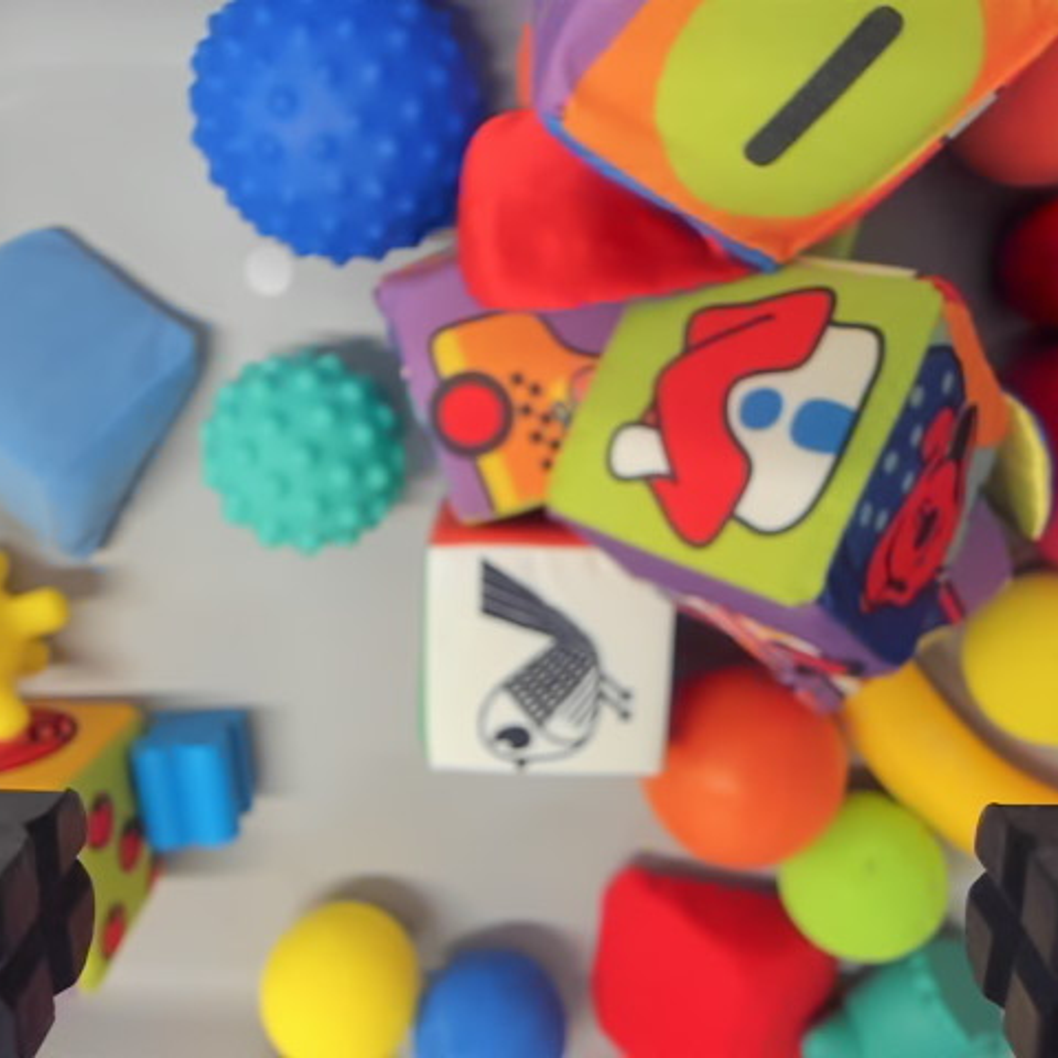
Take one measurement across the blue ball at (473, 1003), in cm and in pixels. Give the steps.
Real size ≈ 5.4 cm
Opposite edges: (424, 1003), (560, 1003)
Apparent size = 560 - 424 = 136 px
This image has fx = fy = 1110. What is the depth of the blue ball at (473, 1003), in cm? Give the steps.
Depth = focal length * real size / apparent size = 1110 * 5.4 / 136 = 44.1 cm
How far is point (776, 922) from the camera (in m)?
0.44
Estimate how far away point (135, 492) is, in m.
0.42
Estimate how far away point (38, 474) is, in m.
0.36
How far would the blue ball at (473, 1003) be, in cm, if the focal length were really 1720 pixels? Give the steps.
Depth = focal length * real size / apparent size = 1720 * 5.4 / 136 = 68.3 cm
